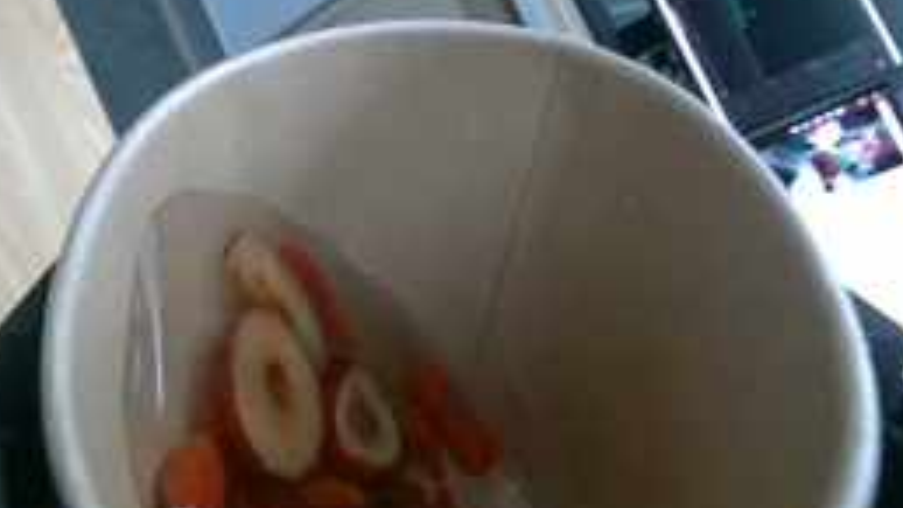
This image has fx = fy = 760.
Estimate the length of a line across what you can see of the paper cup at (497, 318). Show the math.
Physical size ~ 7.3 cm
Edge pixels: (50, 318), (852, 318)
Apparent size = 852 - 50 = 802 px
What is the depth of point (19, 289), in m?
0.389
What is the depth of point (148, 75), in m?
1.547
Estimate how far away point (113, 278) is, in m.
0.078
